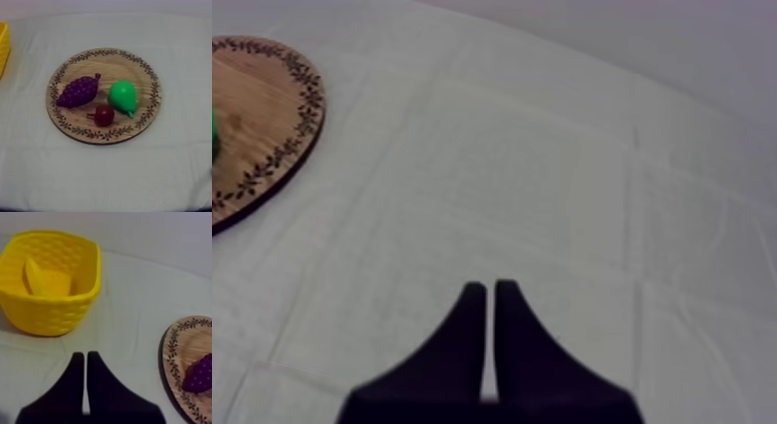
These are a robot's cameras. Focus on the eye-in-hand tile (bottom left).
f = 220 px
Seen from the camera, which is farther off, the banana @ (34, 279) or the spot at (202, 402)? The banana @ (34, 279)
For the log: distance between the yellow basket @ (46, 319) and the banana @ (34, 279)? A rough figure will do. 18 cm
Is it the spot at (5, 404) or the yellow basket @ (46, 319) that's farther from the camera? The yellow basket @ (46, 319)
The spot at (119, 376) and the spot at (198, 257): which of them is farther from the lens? The spot at (198, 257)
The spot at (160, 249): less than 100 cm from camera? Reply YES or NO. YES
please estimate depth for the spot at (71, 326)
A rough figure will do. 40 cm
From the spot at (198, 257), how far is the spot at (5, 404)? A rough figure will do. 71 cm
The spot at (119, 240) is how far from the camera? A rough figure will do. 66 cm
